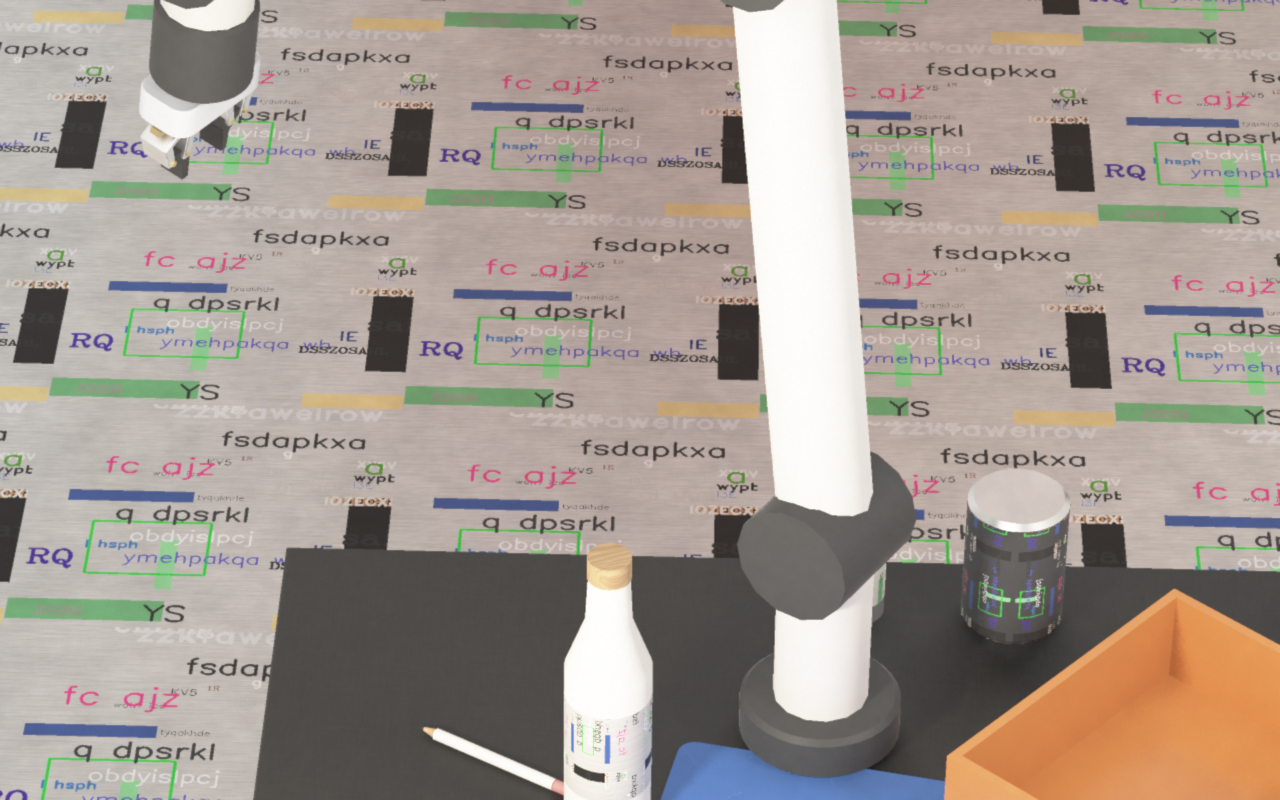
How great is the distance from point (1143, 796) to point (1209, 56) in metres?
2.040

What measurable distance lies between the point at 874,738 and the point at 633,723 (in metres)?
0.202

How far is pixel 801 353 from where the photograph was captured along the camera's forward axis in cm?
337.9

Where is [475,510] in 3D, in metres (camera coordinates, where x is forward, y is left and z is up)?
(4.794, 0.156, -0.105)

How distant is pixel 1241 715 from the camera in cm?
361.3

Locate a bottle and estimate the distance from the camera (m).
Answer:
(608, 690), 3.416 m

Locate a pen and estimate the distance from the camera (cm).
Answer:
(496,759), 356.1 cm

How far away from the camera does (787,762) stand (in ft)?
11.650

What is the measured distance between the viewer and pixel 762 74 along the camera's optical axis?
128.77 inches

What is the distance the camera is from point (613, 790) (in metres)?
3.468

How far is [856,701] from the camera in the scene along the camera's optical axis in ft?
11.668

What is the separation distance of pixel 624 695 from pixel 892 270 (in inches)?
69.10

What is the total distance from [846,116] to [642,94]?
219mm

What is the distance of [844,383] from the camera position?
339.9 centimetres

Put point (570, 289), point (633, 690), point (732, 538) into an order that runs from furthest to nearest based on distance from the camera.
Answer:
point (570, 289) > point (732, 538) > point (633, 690)

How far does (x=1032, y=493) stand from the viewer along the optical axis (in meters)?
3.648

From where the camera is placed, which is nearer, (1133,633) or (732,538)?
(1133,633)

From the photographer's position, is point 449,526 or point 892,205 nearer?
point 449,526

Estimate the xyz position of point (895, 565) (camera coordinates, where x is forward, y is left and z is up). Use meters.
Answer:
(3.756, -0.189, -0.123)
